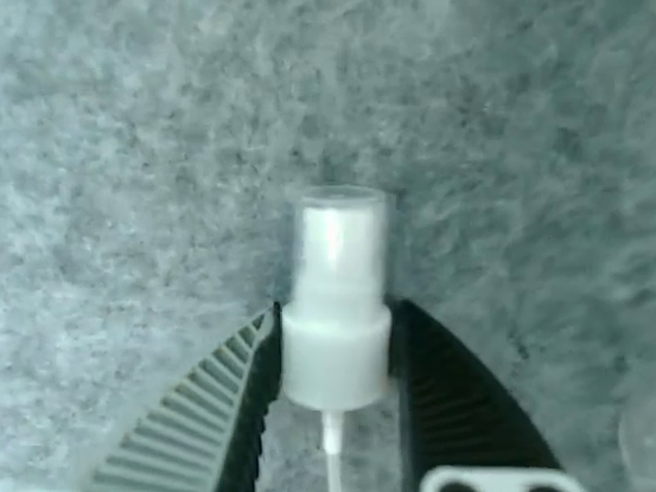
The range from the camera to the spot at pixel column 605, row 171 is 12cm.
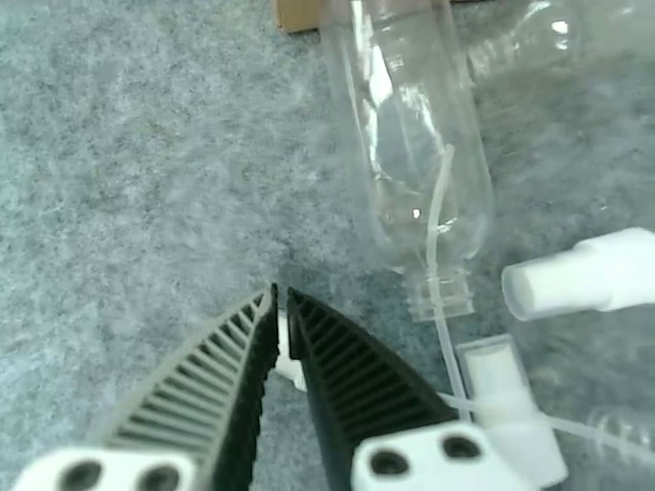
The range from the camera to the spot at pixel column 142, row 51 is 17cm.
